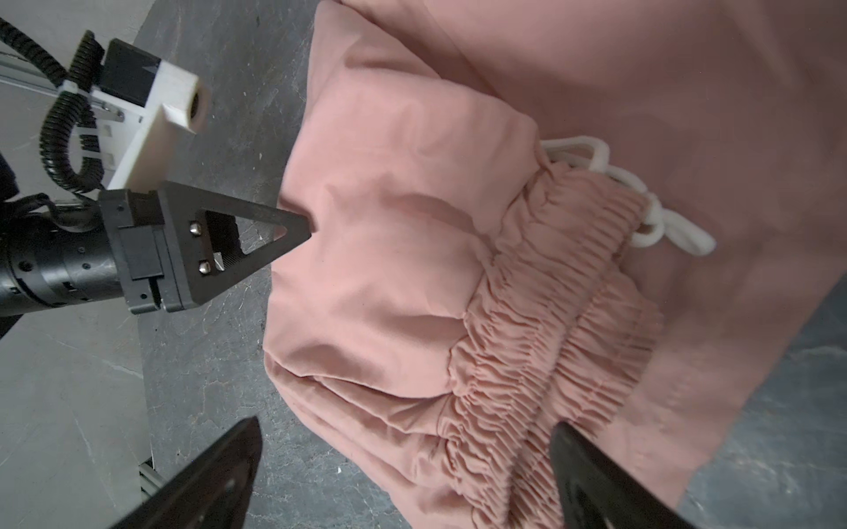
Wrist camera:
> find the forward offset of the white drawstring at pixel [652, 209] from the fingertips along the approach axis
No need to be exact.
6 cm
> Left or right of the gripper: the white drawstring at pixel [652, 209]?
right
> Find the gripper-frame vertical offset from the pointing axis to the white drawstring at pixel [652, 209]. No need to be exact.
up: 5 cm
